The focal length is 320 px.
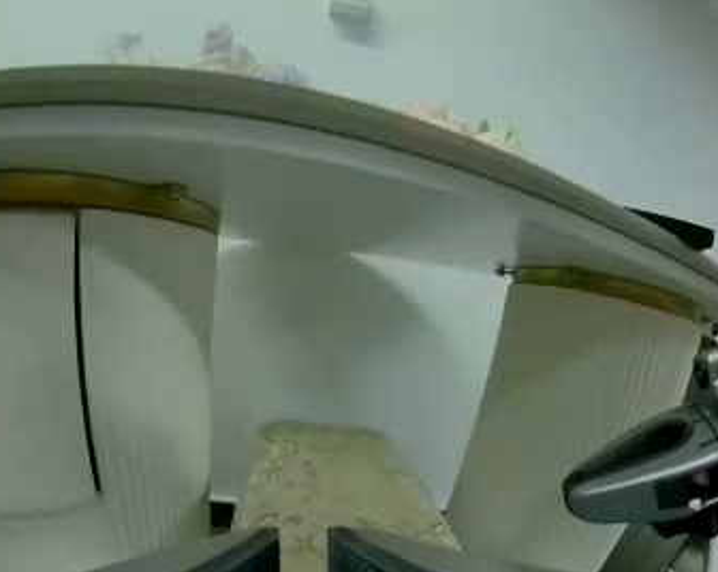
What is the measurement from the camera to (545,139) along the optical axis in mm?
778

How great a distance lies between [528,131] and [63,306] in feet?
3.125

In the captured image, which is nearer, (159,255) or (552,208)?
(552,208)

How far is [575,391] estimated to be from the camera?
33.6cm

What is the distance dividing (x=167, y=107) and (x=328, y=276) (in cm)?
56.8

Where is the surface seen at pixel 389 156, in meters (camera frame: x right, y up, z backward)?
(0.017, 0.068, -0.172)

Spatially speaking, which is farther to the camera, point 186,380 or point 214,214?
point 214,214

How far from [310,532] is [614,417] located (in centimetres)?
36.6

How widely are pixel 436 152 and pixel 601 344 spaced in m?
0.299

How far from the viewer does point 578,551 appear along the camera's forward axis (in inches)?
12.09

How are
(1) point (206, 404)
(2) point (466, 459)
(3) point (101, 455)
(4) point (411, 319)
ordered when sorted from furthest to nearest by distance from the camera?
(4) point (411, 319) > (2) point (466, 459) > (1) point (206, 404) > (3) point (101, 455)

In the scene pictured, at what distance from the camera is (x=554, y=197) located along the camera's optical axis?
20.1 centimetres

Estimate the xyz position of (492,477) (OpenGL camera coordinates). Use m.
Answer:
(0.207, -0.269, -0.407)

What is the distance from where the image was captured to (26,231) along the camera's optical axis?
14.8 cm

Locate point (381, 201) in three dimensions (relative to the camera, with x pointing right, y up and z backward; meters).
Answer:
(0.017, 0.062, -0.245)

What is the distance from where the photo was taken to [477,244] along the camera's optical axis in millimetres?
353

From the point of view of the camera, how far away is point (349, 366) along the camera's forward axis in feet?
2.345

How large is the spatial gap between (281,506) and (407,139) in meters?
0.354

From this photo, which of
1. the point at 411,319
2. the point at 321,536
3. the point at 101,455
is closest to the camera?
the point at 101,455

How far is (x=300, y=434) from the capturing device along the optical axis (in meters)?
0.479

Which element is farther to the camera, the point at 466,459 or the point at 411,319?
the point at 411,319

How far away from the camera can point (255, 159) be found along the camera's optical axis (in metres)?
0.171

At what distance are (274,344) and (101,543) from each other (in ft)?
1.705
